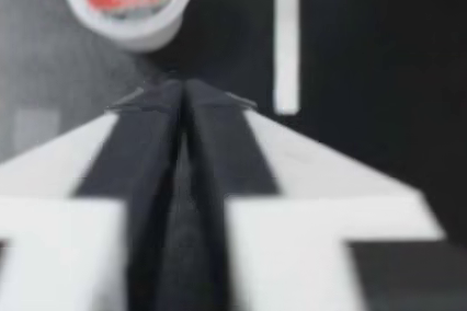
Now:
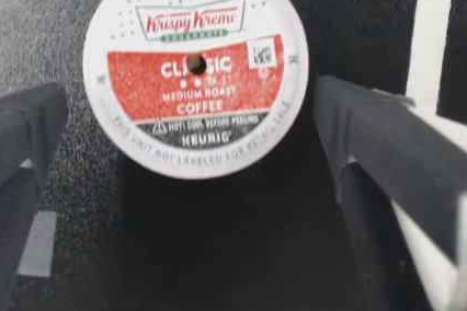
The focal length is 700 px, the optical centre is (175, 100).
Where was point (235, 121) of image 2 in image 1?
[154, 3]
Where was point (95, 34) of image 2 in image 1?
out of view
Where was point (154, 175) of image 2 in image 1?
[120, 77]
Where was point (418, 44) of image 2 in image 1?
out of view
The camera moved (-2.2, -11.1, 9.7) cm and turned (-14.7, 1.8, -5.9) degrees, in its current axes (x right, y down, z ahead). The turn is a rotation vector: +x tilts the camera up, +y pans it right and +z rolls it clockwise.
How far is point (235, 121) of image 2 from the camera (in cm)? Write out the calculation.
Same point in image 1: (154, 3)
Lens distortion: small
Corrected for the turn = (154, 3) rotated by (14.7, -1.8, 5.9) degrees = (150, -194)
Parallax in y = -194 - 121 = -315 px
Pixels from centre = -194 - 100 = -294 px
Depth = (focal length * move down - pixels from centre * move ahead) / parallax = (700 * (-11.1) - (-294) * 9.7) / (-315) = (-7770 - (-2851.8)) / (-315) = -4918.2 / (-315) = 15.6 cm
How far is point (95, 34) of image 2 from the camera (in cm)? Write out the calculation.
Same point in image 1: out of view, so can't triangulate
Depth by eye: about 15.6 cm
